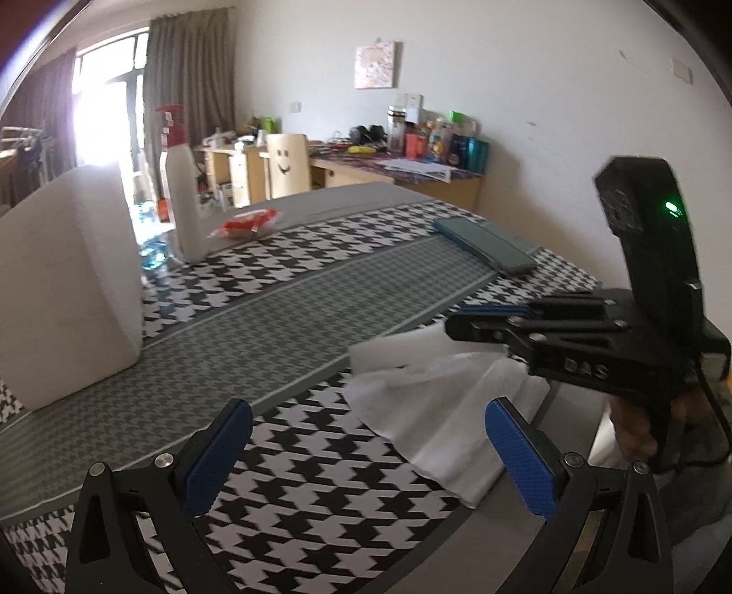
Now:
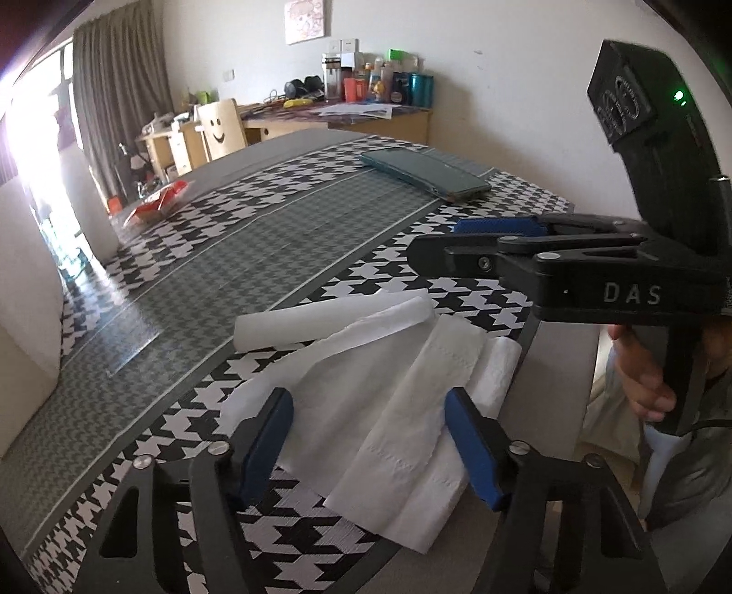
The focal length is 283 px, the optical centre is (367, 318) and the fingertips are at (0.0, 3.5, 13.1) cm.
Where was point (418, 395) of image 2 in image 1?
[477, 407]
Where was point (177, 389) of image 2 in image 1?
[293, 388]
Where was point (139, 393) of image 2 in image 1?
[250, 386]
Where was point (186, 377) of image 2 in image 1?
[302, 380]
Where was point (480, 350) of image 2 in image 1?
[520, 384]
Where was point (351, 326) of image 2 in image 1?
[433, 360]
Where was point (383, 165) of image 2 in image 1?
[452, 233]
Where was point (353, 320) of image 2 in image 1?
[436, 356]
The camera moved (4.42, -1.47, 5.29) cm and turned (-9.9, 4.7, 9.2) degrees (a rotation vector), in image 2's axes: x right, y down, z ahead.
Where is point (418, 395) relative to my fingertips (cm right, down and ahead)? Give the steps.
Match in image 1: (477, 407)
Lens distortion: too large to triangulate
Estimated depth ≈ 11.1 cm
Right of the camera ≈ 2.1 cm
Down from the camera ≈ 3.2 cm
Offset = (right, down, depth) − fingertips = (2.1, 3.2, 11.1) − (0.0, 3.5, 13.1) = (2.1, -0.3, -2.0) cm
Is that point where the fingertips would close? maybe
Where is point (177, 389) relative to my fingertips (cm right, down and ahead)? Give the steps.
Match in image 1: (293, 388)
Lens distortion: too large to triangulate
Estimated depth ≈ 12.1 cm
Right of the camera ≈ -10.1 cm
Down from the camera ≈ 3.8 cm
Offset = (right, down, depth) − fingertips = (-10.1, 3.8, 12.1) − (0.0, 3.5, 13.1) = (-10.1, 0.3, -1.0) cm
Is that point where the fingertips would close? no
